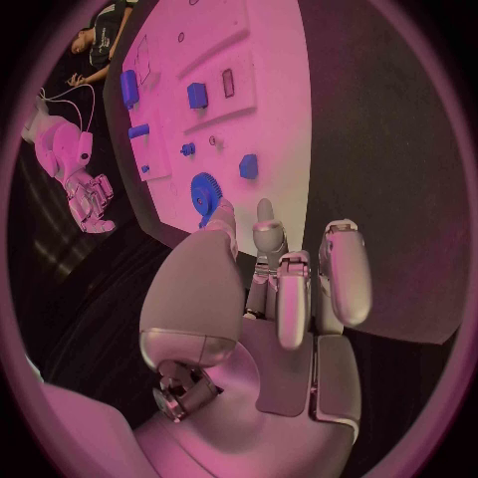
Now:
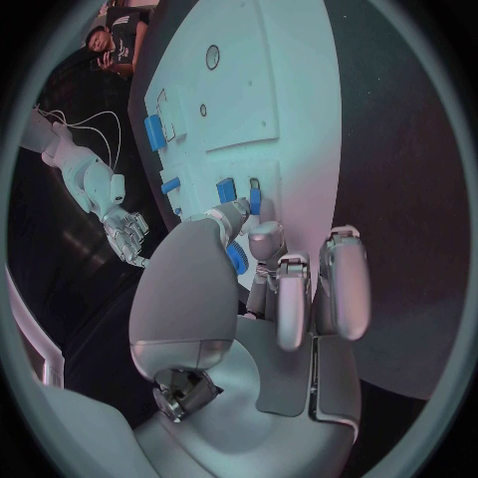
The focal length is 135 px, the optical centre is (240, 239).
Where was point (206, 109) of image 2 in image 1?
[184, 36]
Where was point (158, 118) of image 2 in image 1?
[134, 72]
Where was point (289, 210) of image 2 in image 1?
[264, 94]
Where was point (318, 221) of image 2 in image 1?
[296, 94]
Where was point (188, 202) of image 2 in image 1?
[157, 154]
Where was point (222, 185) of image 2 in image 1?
[194, 86]
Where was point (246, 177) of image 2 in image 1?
[219, 76]
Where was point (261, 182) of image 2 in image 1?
[234, 73]
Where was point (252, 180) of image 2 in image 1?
[225, 75]
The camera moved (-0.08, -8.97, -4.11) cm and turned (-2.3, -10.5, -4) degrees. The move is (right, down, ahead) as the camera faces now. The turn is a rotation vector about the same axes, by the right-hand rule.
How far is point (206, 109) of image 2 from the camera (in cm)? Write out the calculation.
Same point in image 1: (184, 36)
Lens distortion: too large to triangulate
Depth ≈ 12.4 cm
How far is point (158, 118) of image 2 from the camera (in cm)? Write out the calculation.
Same point in image 1: (134, 72)
Lens distortion: too large to triangulate
Depth ≈ 20.1 cm
